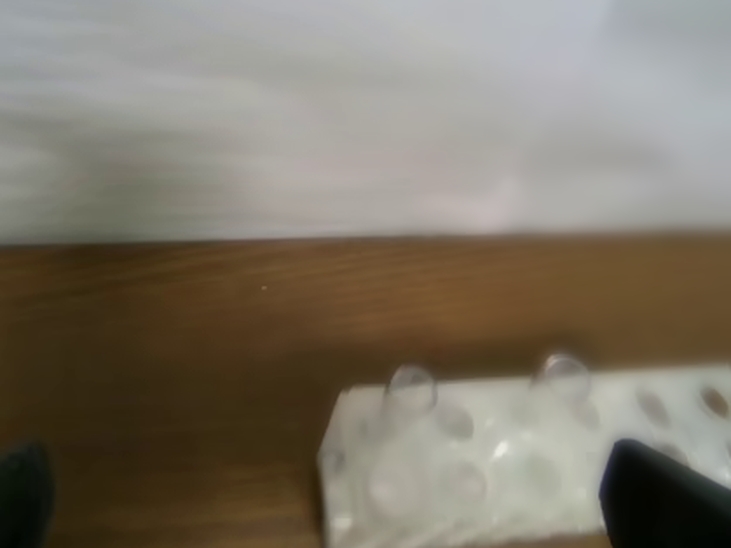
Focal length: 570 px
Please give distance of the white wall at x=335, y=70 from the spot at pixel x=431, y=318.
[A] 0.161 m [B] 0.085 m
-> [A] 0.161 m
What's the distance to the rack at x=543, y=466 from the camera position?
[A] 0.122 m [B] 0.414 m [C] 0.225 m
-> [C] 0.225 m
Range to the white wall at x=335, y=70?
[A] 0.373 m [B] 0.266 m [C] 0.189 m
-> [B] 0.266 m
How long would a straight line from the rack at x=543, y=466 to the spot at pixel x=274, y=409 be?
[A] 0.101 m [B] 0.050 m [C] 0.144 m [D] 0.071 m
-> [C] 0.144 m
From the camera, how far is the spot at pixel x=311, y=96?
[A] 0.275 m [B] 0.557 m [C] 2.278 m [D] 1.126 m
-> [A] 0.275 m
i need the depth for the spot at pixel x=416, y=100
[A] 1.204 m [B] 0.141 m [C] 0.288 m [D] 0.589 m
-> [C] 0.288 m
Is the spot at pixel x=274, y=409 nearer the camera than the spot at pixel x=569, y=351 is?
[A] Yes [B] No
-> [A] Yes
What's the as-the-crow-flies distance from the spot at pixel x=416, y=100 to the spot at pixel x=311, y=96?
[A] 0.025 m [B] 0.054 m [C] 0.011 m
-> [B] 0.054 m
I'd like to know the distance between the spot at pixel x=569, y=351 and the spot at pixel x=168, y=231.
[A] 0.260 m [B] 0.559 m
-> [A] 0.260 m
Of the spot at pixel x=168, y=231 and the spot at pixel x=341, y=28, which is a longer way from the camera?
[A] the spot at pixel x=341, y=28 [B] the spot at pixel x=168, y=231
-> [B] the spot at pixel x=168, y=231
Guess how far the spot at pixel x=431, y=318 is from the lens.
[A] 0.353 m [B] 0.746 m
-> [A] 0.353 m
